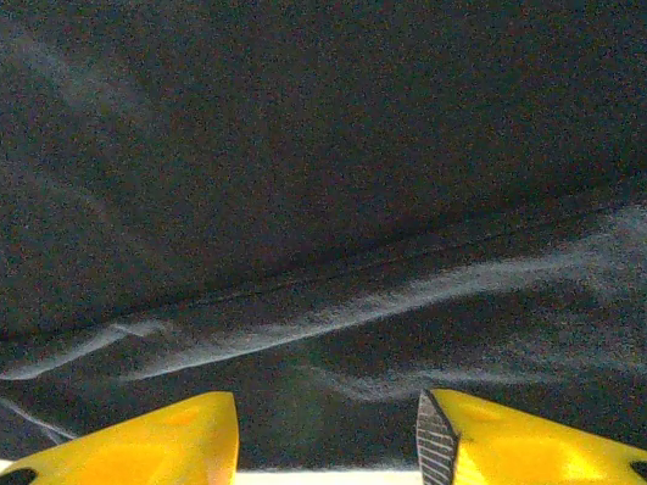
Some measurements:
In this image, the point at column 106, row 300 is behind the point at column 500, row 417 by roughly 17.1 cm.
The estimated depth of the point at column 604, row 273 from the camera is 14.7 cm.
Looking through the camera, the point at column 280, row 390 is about 23.1 cm away.
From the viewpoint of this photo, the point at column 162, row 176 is 19.8 cm away.
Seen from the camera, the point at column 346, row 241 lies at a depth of 17.8 cm.
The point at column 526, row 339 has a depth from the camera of 16.7 cm.
